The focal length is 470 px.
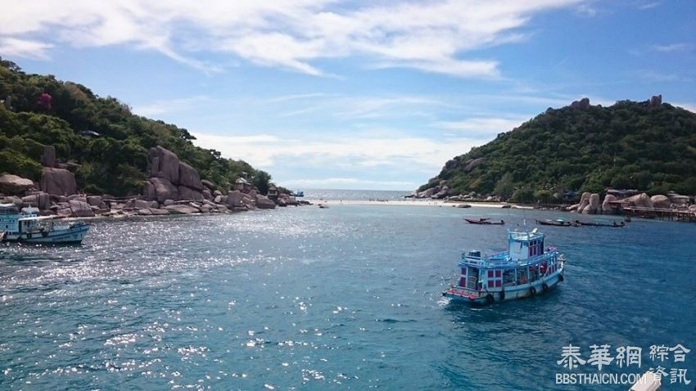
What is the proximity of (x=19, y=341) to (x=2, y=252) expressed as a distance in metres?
36.6

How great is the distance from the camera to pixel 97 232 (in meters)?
76.7

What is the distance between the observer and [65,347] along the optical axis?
27.8 m

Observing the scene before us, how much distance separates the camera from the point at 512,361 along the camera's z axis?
92.6 feet

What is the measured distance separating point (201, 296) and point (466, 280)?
23002 mm

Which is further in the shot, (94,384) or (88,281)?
(88,281)

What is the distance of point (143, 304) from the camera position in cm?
3716

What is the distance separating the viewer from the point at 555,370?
27156 millimetres

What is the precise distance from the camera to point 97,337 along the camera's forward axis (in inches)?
1167

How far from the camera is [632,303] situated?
138 ft

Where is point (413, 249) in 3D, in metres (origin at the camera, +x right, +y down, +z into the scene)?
(10.01, 8.27, 71.12)

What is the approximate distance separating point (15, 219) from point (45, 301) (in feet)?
122

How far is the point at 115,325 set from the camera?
3200 cm

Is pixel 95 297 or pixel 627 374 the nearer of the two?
pixel 627 374

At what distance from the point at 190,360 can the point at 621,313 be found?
110ft

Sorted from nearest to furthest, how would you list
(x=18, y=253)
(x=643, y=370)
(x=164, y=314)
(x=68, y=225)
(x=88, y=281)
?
(x=643, y=370) → (x=164, y=314) → (x=88, y=281) → (x=18, y=253) → (x=68, y=225)

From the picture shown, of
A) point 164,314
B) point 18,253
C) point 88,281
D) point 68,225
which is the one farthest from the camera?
point 68,225

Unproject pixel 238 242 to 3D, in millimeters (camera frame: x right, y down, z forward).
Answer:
(-17107, 7368, 73312)

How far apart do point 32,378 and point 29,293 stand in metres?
18.5

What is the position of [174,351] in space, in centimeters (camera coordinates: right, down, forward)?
(-1035, 932, 2800)

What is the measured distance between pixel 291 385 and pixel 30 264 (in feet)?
134

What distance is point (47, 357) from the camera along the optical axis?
86.0 ft

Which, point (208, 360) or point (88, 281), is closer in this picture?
point (208, 360)
